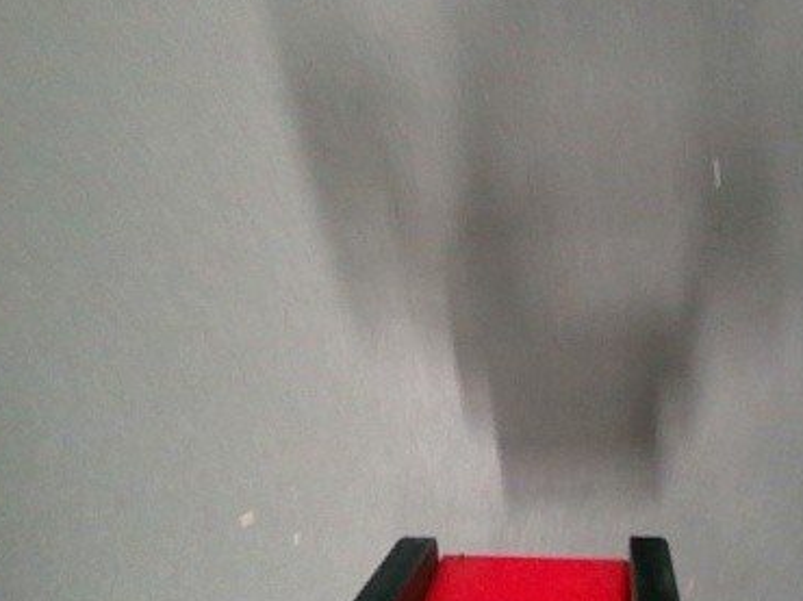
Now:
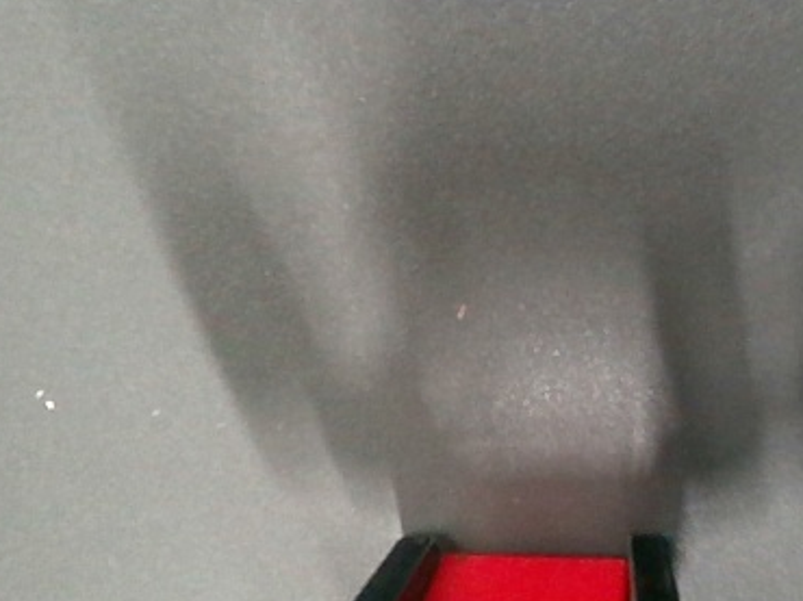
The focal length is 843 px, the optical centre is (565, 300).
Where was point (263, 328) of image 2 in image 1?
hidden
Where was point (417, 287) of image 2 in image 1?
hidden
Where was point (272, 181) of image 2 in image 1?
[585, 498]
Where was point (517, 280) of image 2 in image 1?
[733, 571]
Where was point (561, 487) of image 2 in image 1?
out of view
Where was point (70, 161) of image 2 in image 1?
[450, 473]
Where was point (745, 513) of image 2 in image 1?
out of view
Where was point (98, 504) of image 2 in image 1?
out of view
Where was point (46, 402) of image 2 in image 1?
out of view
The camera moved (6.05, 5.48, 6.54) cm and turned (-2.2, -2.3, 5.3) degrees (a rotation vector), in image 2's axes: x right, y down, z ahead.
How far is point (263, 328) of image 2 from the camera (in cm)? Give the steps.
Same point in image 1: hidden, so can't triangulate
Depth: about 13.7 cm
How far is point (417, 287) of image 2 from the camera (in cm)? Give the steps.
Same point in image 1: hidden, so can't triangulate
Depth: about 13.3 cm
